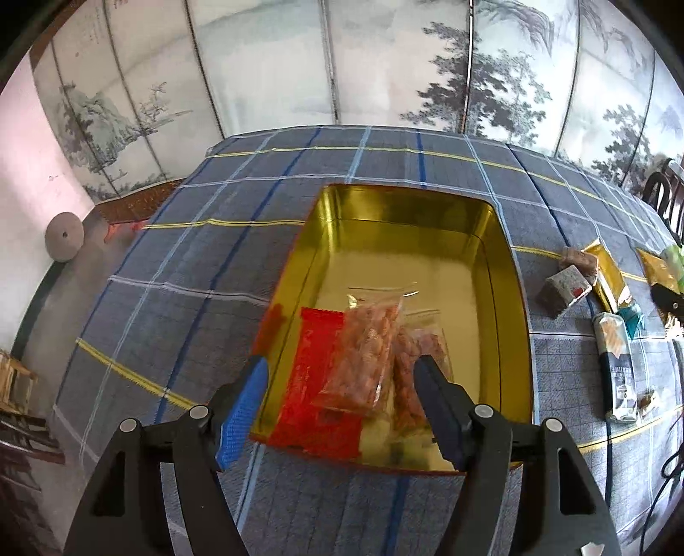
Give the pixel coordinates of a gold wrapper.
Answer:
(607, 274)

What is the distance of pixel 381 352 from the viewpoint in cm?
15.6

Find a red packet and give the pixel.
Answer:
[316, 385]

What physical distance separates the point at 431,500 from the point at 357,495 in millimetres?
50

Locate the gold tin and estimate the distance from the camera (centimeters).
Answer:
(428, 240), 25.9 centimeters

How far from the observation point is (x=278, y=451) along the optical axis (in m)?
0.16

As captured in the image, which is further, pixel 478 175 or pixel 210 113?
pixel 210 113

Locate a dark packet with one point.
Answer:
(616, 368)

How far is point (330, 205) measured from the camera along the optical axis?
0.26 meters

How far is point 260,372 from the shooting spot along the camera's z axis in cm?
10.1

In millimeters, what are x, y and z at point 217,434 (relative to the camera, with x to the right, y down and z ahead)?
(-37, 43, 64)

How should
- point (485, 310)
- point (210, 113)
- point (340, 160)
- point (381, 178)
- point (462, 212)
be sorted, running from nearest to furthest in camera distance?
1. point (485, 310)
2. point (462, 212)
3. point (381, 178)
4. point (340, 160)
5. point (210, 113)

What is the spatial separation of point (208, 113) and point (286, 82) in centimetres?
36.0

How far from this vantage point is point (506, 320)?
176 mm

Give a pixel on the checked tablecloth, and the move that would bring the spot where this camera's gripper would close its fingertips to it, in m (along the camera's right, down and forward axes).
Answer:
[179, 274], offset (-0.187, -0.054, 0.133)

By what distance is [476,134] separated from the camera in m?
0.77

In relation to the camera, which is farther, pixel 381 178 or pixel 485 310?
pixel 381 178

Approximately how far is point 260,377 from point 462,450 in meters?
0.08

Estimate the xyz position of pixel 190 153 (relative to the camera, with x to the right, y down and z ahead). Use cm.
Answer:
(-72.5, -66.0, 99.2)

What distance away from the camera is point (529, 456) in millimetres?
56

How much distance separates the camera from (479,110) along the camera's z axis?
687mm

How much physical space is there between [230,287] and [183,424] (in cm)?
19.7
